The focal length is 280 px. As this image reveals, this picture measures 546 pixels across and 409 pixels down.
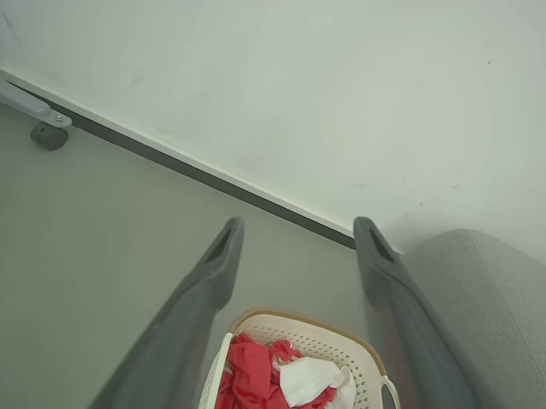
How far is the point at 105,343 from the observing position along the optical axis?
0.443 meters

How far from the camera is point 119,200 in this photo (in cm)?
62.6

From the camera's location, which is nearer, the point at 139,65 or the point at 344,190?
the point at 139,65

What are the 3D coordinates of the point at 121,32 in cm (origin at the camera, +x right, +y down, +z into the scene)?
(-29.5, -33.8, 56.3)

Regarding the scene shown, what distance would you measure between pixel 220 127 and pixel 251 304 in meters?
0.411

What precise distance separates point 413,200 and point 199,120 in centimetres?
58.4

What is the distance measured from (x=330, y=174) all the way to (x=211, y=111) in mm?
320

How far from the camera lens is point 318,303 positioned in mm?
679

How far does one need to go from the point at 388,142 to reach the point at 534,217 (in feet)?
1.698

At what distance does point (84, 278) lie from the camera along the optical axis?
19.45 inches

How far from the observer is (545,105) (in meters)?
0.523

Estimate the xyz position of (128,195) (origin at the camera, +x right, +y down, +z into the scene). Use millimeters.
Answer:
(-322, -20, 646)

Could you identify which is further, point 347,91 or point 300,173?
point 300,173

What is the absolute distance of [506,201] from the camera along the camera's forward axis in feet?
2.241

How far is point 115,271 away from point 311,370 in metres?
0.401

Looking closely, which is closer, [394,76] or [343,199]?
[394,76]

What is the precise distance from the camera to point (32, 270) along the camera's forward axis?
0.466 metres

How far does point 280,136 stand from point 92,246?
1.474ft

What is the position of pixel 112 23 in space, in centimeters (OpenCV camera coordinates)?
(-31.1, -35.3, 55.5)

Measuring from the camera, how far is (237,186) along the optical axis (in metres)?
0.754

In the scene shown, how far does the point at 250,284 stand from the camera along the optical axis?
63.2cm
